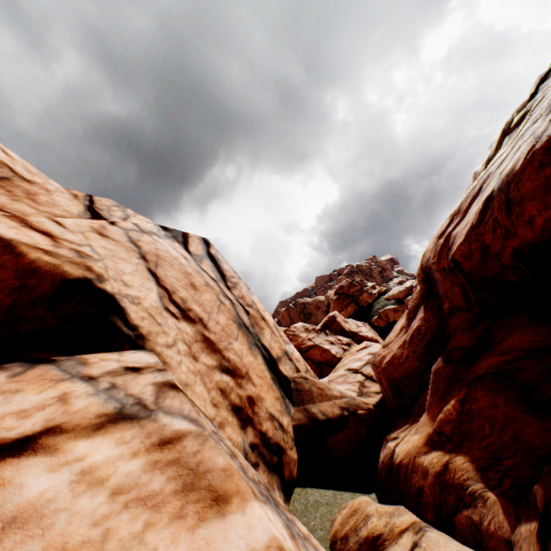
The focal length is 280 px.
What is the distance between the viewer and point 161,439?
12.5ft

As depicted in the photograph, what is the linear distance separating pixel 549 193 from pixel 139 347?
8626 millimetres

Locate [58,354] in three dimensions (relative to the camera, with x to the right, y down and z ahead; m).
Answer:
(-4.29, 1.56, 5.45)

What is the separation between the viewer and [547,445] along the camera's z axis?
14.1ft

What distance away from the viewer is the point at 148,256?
31.0ft

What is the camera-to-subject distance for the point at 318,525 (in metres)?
7.66

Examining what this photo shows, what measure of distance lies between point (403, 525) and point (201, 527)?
14.4 feet

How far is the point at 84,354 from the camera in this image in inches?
223

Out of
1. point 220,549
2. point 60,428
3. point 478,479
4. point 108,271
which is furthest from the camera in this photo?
point 108,271

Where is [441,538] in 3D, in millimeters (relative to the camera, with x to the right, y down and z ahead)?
(2585, 4102, 4297)

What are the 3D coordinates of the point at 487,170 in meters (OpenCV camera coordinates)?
(6.01, -2.99, 7.80)

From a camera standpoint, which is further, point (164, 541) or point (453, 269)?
point (453, 269)

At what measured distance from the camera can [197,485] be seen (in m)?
3.24

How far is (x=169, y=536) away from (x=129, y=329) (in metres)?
4.71

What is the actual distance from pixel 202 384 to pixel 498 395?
22.8 ft

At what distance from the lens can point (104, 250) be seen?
7680mm

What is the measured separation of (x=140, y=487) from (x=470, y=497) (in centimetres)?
517

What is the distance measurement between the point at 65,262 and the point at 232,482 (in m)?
5.72

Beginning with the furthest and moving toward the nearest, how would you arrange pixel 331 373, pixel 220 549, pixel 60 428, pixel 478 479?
pixel 331 373, pixel 478 479, pixel 60 428, pixel 220 549

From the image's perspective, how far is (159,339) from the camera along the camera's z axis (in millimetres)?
7293

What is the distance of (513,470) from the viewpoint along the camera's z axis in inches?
176

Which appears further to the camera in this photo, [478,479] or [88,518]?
[478,479]

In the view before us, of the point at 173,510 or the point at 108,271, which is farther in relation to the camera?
the point at 108,271
